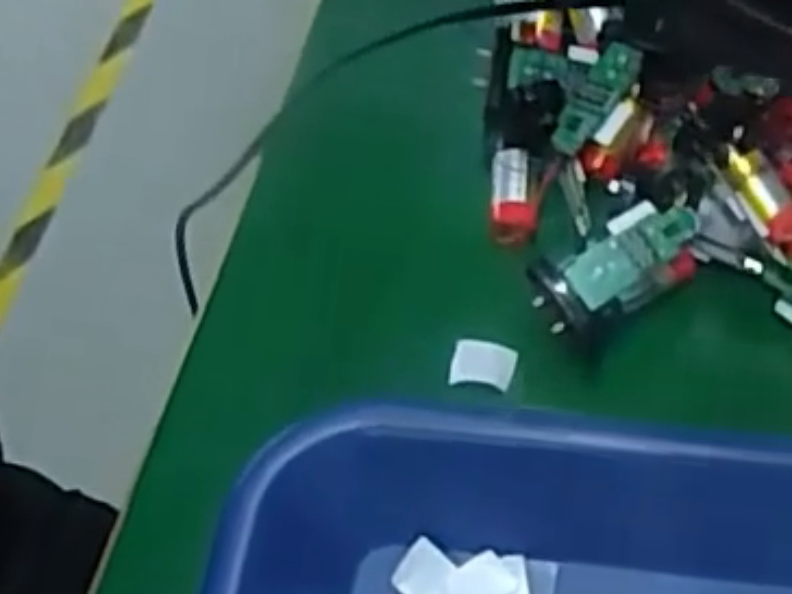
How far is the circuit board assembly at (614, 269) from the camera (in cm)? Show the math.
Opposite edges: (533, 301), (697, 230)
True size ≈ 5.4 cm
Apparent size = sqrt((697 - 533)^2 + (301 - 230)^2) = 179 px
Focal length ≈ 1230 px
Distance = focal length * true size / apparent size = 1230 * 5.4 / 179 = 37.1 cm
